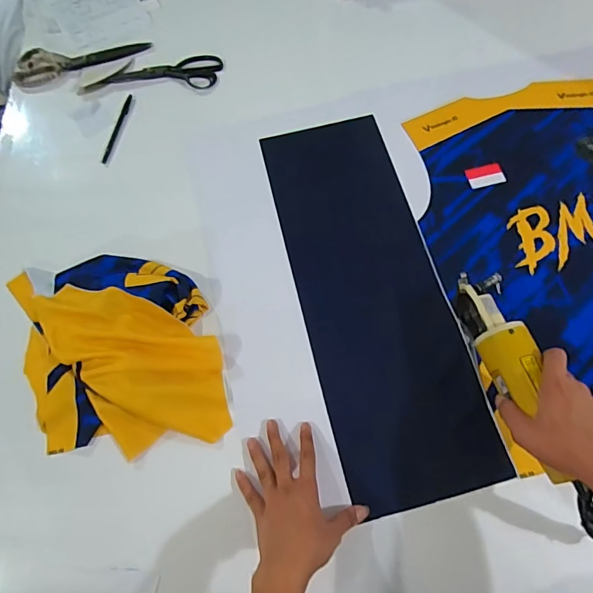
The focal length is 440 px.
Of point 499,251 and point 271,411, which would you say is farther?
point 499,251

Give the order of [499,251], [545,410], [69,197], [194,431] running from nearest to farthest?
[545,410]
[194,431]
[499,251]
[69,197]

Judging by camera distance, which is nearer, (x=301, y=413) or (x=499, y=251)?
(x=301, y=413)

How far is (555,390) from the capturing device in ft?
1.489

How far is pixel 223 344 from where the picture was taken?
1.998ft

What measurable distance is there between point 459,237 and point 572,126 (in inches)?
11.53

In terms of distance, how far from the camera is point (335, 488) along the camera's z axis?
20.97 inches

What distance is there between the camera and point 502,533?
0.512 meters

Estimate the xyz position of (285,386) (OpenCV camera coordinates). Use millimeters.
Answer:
(-15, 120, 587)

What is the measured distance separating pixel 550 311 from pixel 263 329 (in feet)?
1.290

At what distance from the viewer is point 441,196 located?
2.232 ft

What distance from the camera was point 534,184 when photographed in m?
0.670

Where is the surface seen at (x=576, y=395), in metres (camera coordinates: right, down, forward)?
(0.279, 0.098, 0.443)

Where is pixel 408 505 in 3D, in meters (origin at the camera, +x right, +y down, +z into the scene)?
(0.134, 0.249, 0.530)

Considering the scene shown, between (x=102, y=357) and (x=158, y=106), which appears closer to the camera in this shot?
(x=102, y=357)

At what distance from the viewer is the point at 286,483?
19.82 inches

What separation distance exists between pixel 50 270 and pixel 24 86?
398 millimetres

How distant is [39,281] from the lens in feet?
2.126

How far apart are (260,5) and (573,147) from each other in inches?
24.18

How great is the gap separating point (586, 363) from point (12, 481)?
75.0 cm

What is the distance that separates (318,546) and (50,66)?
90.1 cm

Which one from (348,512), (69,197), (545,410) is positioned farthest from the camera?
(69,197)

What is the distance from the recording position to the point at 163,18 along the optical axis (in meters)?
0.849
